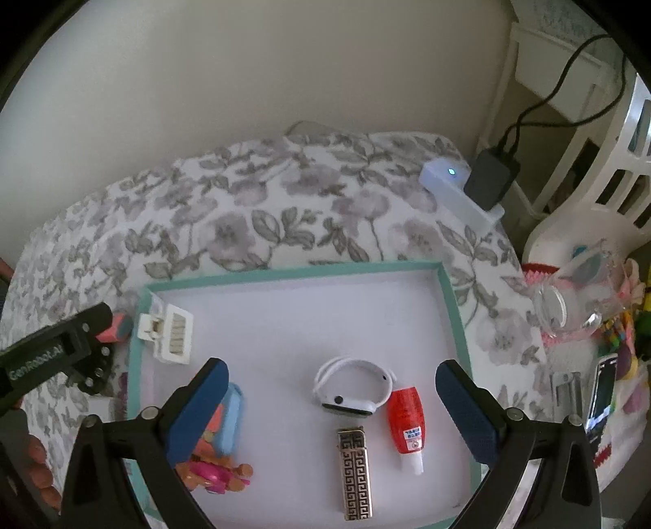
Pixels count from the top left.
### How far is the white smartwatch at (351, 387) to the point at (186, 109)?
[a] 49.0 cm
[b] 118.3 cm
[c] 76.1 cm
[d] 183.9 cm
[a]

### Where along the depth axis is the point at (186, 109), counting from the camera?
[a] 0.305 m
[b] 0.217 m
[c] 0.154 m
[a]

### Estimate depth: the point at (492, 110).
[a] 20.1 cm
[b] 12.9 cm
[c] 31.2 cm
[c]

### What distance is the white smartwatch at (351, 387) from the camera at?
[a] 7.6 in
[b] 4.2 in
[a]

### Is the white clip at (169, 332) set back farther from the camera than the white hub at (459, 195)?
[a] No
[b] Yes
[a]

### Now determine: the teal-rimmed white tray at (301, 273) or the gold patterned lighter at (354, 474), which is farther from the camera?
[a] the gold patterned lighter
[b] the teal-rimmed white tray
[b]

